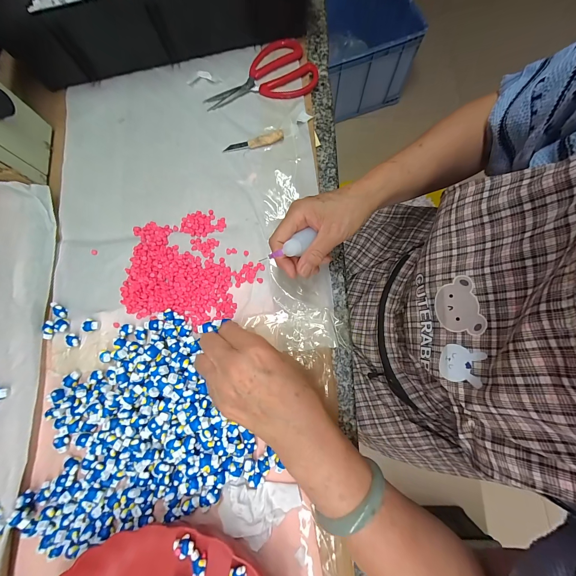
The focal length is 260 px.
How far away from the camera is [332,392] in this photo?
0.308 m

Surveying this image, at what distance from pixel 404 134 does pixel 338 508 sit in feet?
6.037

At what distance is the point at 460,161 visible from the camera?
0.324m

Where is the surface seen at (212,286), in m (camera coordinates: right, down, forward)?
(-0.094, -0.002, 0.328)

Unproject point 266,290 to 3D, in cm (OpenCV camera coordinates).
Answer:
(-2.7, 0.3, 32.5)

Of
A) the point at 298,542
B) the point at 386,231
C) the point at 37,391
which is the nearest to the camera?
the point at 298,542

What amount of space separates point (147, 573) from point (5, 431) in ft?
0.733

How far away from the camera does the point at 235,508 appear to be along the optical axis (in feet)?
0.857

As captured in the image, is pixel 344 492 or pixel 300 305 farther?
pixel 300 305

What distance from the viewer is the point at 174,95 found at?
0.399 m

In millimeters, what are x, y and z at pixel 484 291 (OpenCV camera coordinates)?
(167, 3, 224)

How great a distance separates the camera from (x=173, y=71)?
40.7 centimetres

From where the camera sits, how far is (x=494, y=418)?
20.1 cm

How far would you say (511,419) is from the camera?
19.1 cm

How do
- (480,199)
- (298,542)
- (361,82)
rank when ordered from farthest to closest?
1. (361,82)
2. (298,542)
3. (480,199)

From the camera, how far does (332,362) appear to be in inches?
12.31

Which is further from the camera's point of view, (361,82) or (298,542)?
(361,82)

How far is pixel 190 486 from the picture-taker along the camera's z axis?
272 millimetres

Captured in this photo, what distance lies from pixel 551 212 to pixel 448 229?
7.1cm

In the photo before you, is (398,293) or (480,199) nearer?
(480,199)

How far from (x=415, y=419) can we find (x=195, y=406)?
289 millimetres

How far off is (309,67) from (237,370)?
43.4 centimetres

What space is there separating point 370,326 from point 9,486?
18.64 inches
